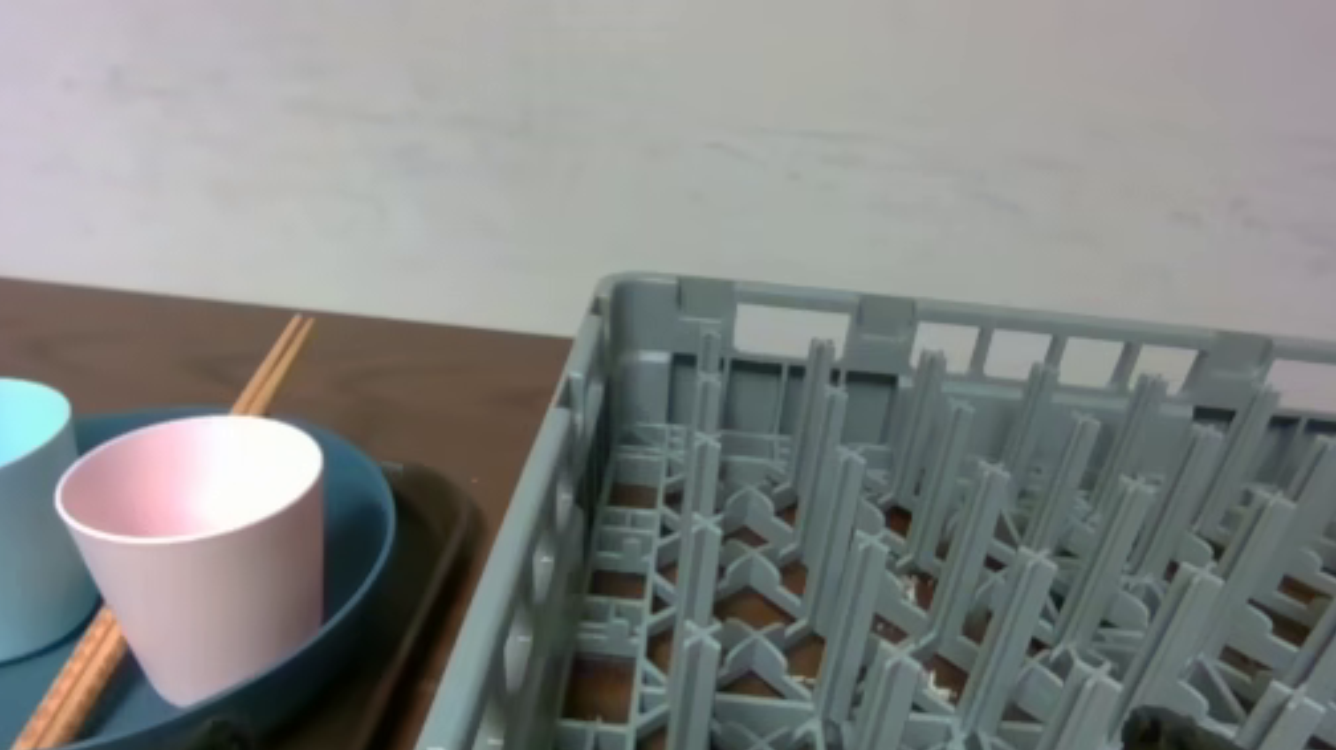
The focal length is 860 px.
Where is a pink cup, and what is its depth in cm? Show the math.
Position in the image: (192, 502)
Edge pixels: (160, 424), (281, 657)
Size in pixels = sqrt((281 - 160)**2 + (657 - 424)**2) = 263 px
True size ~ 9.2 cm
Distance from the camera = focal length * true size / size in pixels = 860 * 9.2 / 263 = 30.1 cm
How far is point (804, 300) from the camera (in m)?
0.446
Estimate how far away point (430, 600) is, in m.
0.358
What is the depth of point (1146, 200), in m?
0.545
